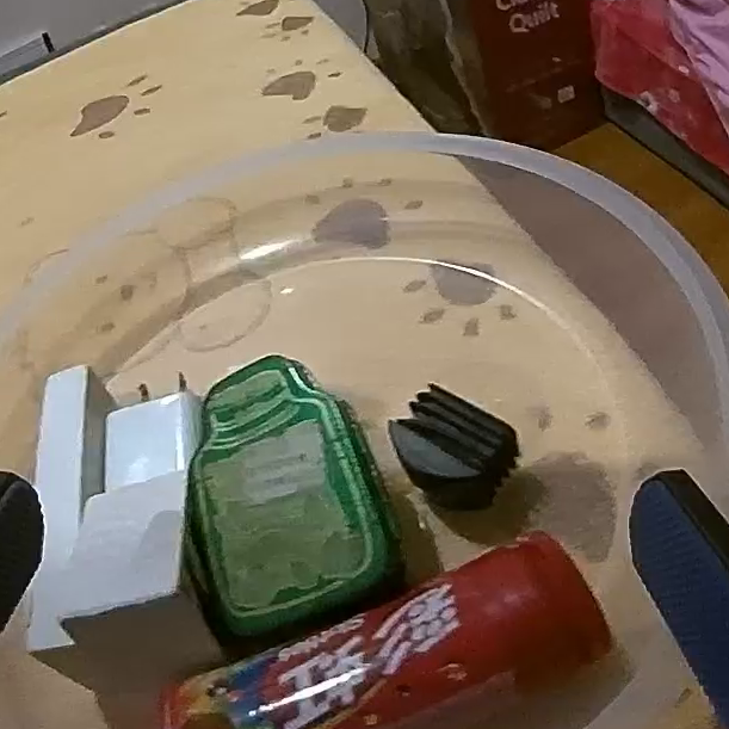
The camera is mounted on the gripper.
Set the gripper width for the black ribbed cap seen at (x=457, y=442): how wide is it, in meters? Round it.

I'd estimate 0.03m.

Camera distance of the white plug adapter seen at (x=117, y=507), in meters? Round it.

Estimated at 0.17m.

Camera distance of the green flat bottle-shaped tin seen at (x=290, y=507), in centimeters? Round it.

The depth is 16cm.

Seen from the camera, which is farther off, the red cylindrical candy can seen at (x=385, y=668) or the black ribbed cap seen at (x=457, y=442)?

I think the black ribbed cap.

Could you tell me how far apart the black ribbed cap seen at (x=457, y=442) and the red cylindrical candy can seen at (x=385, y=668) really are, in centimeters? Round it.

They're about 6cm apart.

